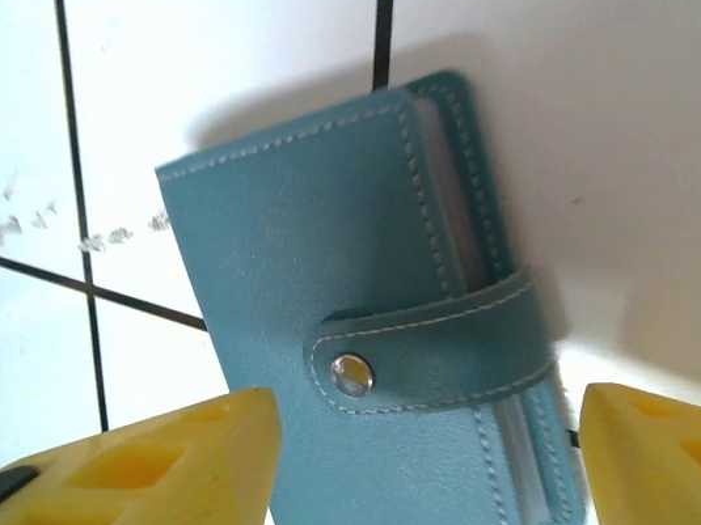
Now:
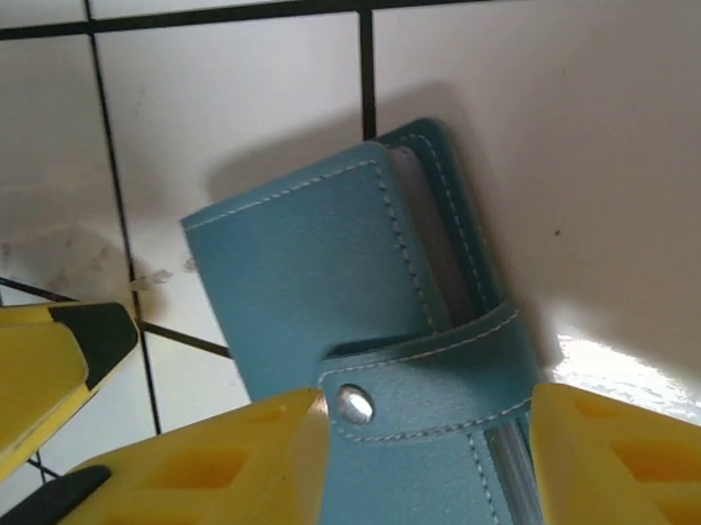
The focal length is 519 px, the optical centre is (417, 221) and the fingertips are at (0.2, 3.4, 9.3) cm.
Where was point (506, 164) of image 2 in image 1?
[532, 125]
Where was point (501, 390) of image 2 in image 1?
[515, 361]
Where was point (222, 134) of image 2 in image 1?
[201, 84]
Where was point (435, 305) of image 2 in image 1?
[451, 268]
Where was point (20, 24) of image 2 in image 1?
out of view
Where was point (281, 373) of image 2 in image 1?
[265, 342]
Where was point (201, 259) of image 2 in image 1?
[176, 214]
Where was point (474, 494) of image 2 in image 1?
[476, 470]
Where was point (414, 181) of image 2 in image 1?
[440, 135]
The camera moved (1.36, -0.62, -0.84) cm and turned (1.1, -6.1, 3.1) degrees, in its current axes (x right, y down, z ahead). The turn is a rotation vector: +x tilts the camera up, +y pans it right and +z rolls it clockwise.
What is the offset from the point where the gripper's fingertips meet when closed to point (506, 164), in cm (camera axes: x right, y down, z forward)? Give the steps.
Match in image 1: (532, 125)
Lens distortion: small
Without the rotation = (532, 125) rotated by (-1.1, 6.1, -3.1) degrees = (586, 125)
Shift in x = 586 − 506 = 80 px
Pixels from centre = 586 − 417 = 169 px
Depth = (focal length × move right − pixels from centre × move ahead) ÷ shift = (519 × 1.36 − 169 × (-0.84)) ÷ 80 = (705.84 − (-141.96)) ÷ 80 = 847.8 ÷ 80 = 10.6 cm
Right of the camera = (x − centre x) × depth ÷ focal length = (506 − 417) × 10.6 ÷ 519 = 1.8 cm
Down from the camera = (y − centre y) × depth ÷ focal length = (164 − 221) × 10.6 ÷ 519 = -1.2 cm
Offset = (right, down, depth) − fingertips = (1.8, -1.2, 10.6) − (0.2, 3.4, 9.3) = (1.6, -4.6, 1.3) cm
Between the fingers? no
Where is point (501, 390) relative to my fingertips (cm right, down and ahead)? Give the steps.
Match in image 1: (515, 361)
Lens distortion: small
Without the rotation = (515, 361) rotated by (-1.1, 6.1, -3.1) degrees = (582, 369)
Shift in x = 582 − 501 = 81 px
Pixels from centre = 582 − 417 = 165 px
Depth = (focal length × move right − pixels from centre × move ahead) ÷ shift = (519 × 1.36 − 165 × (-0.84)) ÷ 81 = (705.84 − (-138.6)) ÷ 81 = 844.44 ÷ 81 = 10.4 cm
Right of the camera = (x − centre x) × depth ÷ focal length = (501 − 417) × 10.4 ÷ 519 = 1.7 cm
Down from the camera = (y − centre y) × depth ÷ focal length = (390 − 221) × 10.4 ÷ 519 = 3.4 cm
Offset = (right, down, depth) − fingertips = (1.7, 3.4, 10.4) − (0.2, 3.4, 9.3) = (1.5, 0.0, 1.1) cm
Between the fingers? maybe
